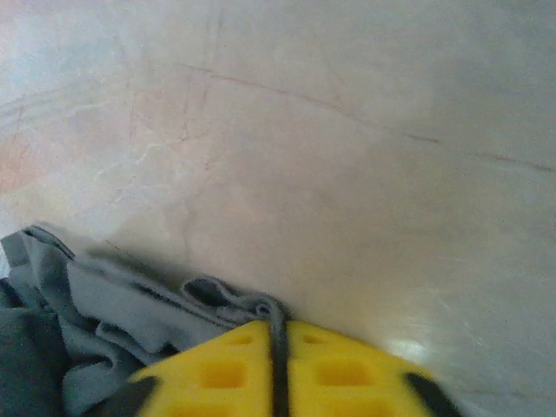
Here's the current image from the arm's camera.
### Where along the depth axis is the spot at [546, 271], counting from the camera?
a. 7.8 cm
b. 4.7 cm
b

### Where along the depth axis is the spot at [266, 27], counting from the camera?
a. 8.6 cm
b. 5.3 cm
b

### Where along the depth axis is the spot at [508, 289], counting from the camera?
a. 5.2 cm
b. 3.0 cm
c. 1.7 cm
a

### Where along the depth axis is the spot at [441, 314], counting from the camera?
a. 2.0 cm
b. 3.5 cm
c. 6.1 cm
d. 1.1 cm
c

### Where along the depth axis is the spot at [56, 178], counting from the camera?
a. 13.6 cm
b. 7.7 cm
a

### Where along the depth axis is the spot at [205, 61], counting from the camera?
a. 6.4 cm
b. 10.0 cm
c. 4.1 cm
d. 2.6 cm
a

